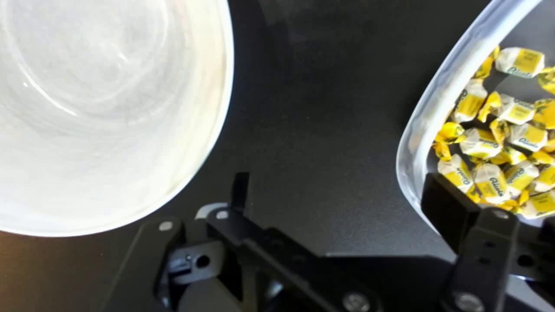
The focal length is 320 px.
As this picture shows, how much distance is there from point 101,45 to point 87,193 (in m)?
0.083

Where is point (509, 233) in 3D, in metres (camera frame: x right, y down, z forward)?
(0.076, 0.025, 0.105)

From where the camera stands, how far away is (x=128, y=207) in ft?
0.553

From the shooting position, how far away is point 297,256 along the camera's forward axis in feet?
0.289

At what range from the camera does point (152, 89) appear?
188mm

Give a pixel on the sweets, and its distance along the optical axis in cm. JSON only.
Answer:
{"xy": [494, 181], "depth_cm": 20.4}

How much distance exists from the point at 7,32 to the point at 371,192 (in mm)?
241

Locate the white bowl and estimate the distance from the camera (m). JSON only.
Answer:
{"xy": [130, 169], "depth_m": 0.182}

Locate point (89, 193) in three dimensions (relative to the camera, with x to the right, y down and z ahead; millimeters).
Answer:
(-104, 20, 175)

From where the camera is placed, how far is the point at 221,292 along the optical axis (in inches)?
10.08

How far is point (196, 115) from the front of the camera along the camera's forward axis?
16.6cm

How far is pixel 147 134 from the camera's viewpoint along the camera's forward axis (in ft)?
0.625

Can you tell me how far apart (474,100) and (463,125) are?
21 mm

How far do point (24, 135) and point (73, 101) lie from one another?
31 mm

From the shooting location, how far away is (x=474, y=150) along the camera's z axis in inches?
8.01

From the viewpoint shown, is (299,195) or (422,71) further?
(299,195)

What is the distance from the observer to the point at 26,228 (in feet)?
0.528

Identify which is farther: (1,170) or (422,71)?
(422,71)

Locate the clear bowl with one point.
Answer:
(417,141)

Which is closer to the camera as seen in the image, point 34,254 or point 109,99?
point 109,99
